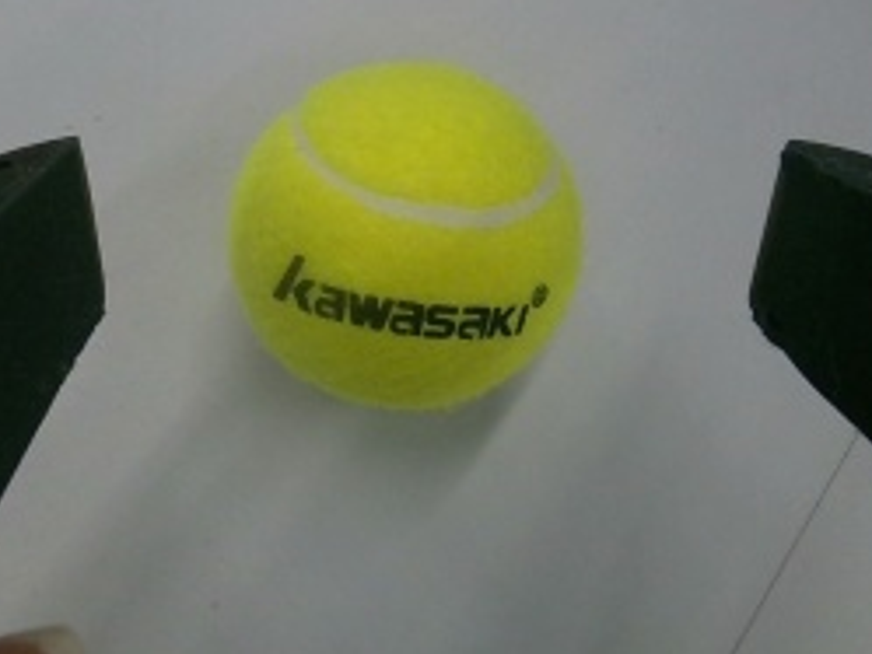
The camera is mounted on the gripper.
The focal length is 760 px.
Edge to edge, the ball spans 6.0 cm.
